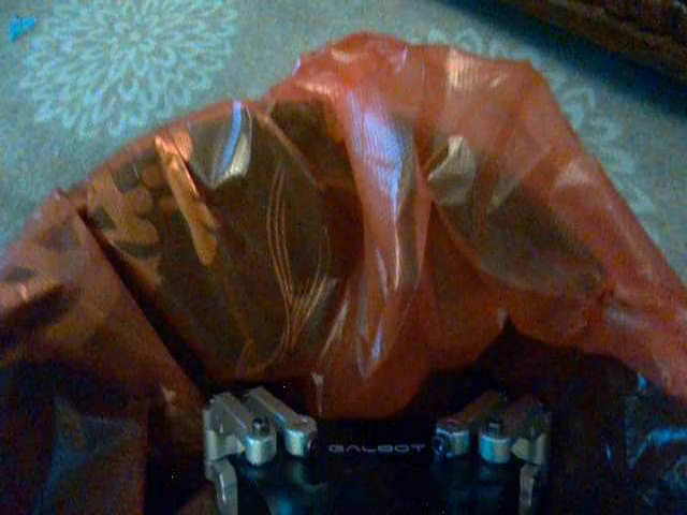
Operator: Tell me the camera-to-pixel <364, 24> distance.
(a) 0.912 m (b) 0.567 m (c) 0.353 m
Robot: b
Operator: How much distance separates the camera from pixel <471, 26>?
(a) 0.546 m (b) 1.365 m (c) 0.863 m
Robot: a
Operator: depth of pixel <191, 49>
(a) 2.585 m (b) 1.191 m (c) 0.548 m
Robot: c
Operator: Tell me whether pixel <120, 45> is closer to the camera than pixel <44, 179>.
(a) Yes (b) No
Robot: b
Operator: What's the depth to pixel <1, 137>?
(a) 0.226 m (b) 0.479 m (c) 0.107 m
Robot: b
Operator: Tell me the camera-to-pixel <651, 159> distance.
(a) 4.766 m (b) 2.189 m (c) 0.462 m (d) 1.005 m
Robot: c
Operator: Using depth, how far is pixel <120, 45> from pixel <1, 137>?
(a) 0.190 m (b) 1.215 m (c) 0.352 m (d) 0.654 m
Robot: a
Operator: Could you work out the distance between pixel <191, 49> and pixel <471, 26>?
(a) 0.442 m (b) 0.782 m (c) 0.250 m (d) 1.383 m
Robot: a
